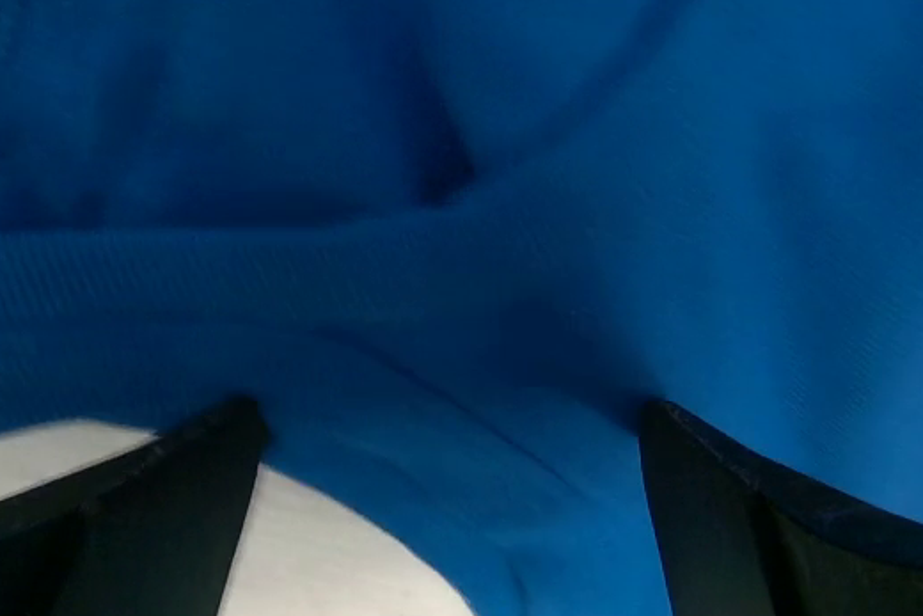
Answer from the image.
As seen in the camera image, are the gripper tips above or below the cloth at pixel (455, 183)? below
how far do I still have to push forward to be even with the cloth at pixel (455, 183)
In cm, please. 2.4
